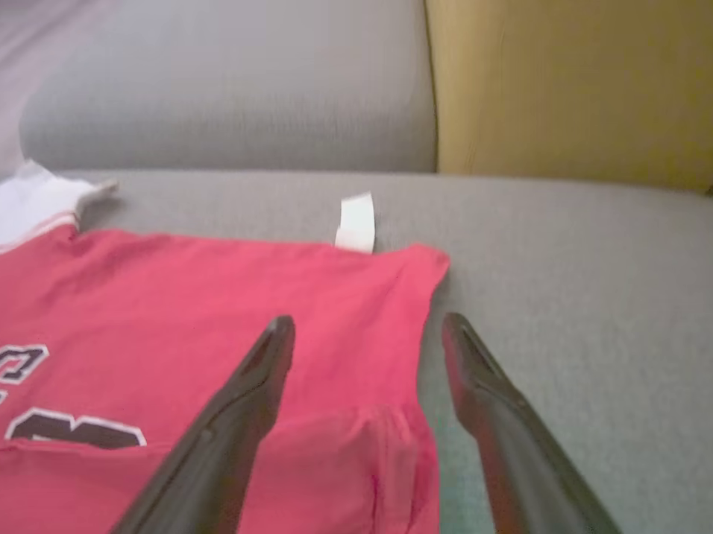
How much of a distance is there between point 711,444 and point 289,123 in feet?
1.48

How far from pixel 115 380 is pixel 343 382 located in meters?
0.12

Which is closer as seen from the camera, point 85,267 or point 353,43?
point 85,267

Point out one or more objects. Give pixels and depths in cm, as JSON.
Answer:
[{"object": "white label", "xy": [356, 221], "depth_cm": 26.8}]

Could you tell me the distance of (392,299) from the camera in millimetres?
208

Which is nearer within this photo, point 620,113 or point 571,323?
point 571,323

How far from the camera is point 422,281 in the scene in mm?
206

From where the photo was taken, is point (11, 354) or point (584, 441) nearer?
point (584, 441)

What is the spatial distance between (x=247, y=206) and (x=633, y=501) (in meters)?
0.29

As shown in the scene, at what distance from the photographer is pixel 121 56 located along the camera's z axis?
0.50 metres

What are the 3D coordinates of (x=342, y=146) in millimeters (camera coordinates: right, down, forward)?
(-16, -142, 448)

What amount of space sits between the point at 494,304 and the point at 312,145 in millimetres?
313

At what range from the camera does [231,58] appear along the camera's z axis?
1.568 ft

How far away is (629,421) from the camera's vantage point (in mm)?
174

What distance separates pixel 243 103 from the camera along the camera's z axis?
445 millimetres

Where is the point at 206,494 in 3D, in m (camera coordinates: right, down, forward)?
(-0.025, 0.037, 0.058)

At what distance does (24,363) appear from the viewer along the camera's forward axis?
0.20 meters

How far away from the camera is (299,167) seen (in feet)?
1.50
